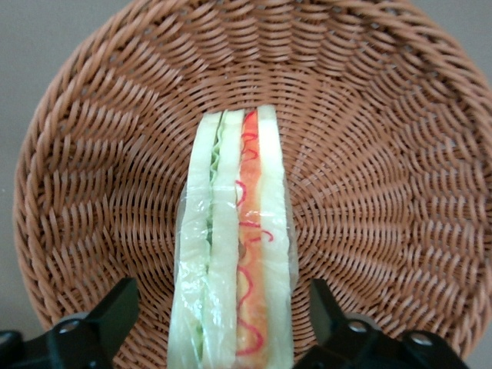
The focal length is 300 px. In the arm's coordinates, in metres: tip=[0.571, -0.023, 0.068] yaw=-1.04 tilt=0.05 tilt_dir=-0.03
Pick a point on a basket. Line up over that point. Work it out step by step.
Basket: at (370, 115)
Going straight down, the gripper lands at: (226, 283)
Error right in the image: about 0.101 m
Error up in the image: about 0.096 m
Image right, in the arm's axes = (cos(yaw), sin(yaw)) = (cos(-1.04), sin(-1.04)) = (0.506, -0.862)
Image up, in the arm's axes = (-sin(yaw), cos(yaw)) = (0.862, 0.506)
Move = error right * image right + error up * image up = 0.101 * (0.506, -0.862) + 0.096 * (0.862, 0.506) = (0.134, -0.038) m
Target = tip + move = (0.571, -0.023) + (0.134, -0.038) = (0.705, -0.061) m
Distance to move = sqrt(0.134^2 + (-0.038)^2) = 0.139 m
Lined up before moving (within 0.02 m)? 0.139 >= 0.02, so no
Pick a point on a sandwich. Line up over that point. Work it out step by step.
Sandwich: at (235, 261)
Going straight down, the gripper lands at: (226, 283)
Error right in the image: about 0.006 m
Error up in the image: about 0.024 m
Image right, in the arm's axes = (cos(yaw), sin(yaw)) = (cos(-1.04), sin(-1.04)) = (0.506, -0.862)
Image up, in the arm's axes = (-sin(yaw), cos(yaw)) = (0.862, 0.506)
Move = error right * image right + error up * image up = 0.006 * (0.506, -0.862) + 0.024 * (0.862, 0.506) = (0.024, 0.007) m
Target = tip + move = (0.571, -0.023) + (0.024, 0.007) = (0.595, -0.016) m
Distance to move = sqrt(0.024^2 + 0.007^2) = 0.025 m
Lined up before moving (within 0.02 m)? 0.025 >= 0.02, so no
